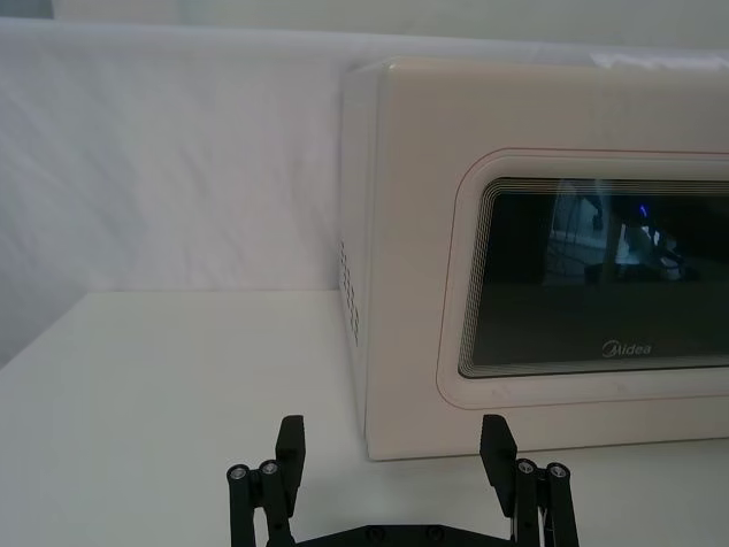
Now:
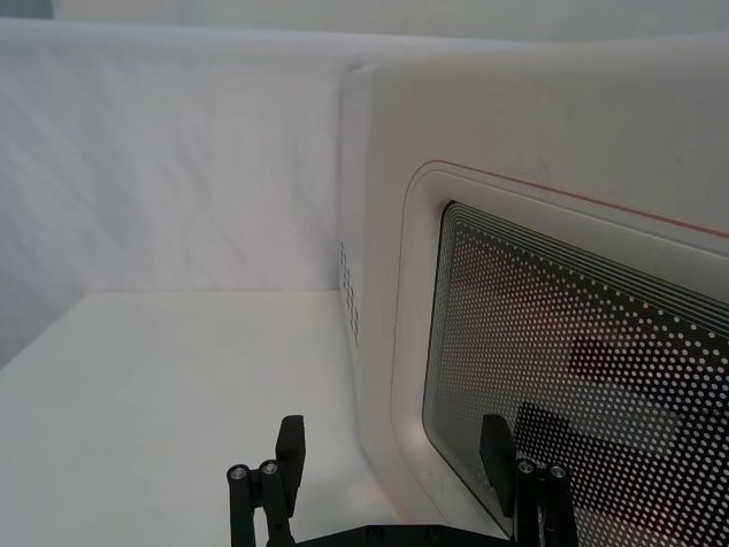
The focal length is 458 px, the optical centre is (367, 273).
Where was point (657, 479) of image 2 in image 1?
moved
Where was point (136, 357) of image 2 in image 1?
[136, 357]
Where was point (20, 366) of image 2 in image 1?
[20, 365]
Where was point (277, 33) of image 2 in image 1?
[277, 32]
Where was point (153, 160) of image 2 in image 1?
[153, 159]
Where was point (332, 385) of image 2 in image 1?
[333, 384]
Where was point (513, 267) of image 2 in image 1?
moved
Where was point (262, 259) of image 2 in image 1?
[263, 258]
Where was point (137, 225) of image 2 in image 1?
[137, 225]
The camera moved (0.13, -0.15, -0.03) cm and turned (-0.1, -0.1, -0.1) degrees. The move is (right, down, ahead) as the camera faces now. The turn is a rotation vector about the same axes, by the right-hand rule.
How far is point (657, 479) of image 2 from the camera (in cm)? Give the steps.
Same point in image 1: it moved, so can't triangulate
Depth by eye ≈ 12.4 cm
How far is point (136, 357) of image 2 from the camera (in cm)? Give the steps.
Same point in image 1: (136, 357)
Lens distortion: small
Without the rotation = (136, 357) rotated by (0.1, 0.1, 0.1) degrees = (137, 356)
Parallax in x = 137 - 136 = 1 px, too small to triangulate
Depth by eye ≈ 43.5 cm
